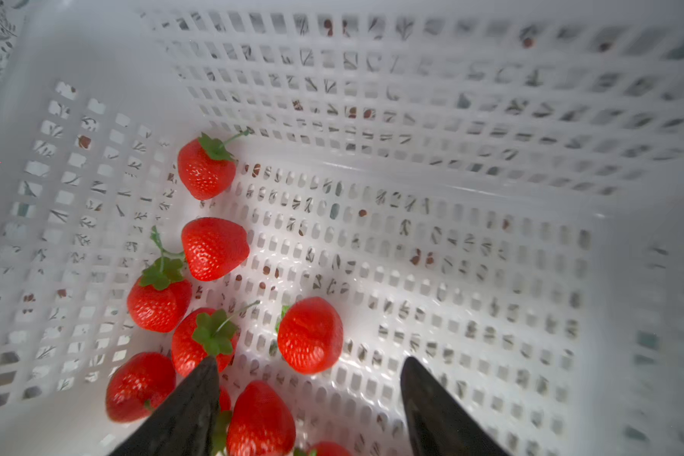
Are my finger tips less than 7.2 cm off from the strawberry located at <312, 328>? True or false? true
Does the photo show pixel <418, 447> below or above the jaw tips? Pixel <418, 447> appears below the jaw tips in the photo.
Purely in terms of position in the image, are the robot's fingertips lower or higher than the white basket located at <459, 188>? In the image, the robot's fingertips appear lower than the white basket located at <459, 188>.
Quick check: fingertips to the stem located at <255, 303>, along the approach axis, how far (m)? Along where the gripper points, the separation between its tips and the stem located at <255, 303> is 0.081 m.
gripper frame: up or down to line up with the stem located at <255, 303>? In gripper coordinates, the vertical direction toward the stem located at <255, 303> is down.
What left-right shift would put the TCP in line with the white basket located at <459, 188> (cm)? Lining my fingers up with the white basket located at <459, 188> takes a sideways move of 9.3 cm to the right.
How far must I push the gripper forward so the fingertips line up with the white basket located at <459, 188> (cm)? The remaining forward travel before the fingers are even with the white basket located at <459, 188> is 9.6 cm.
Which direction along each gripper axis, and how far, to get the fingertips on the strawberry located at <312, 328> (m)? In the gripper's own frame, the offset from the fingertips to the strawberry located at <312, 328> is 0.001 m to the left, 0.026 m down and 0.043 m forward.
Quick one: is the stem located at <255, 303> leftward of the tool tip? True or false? true
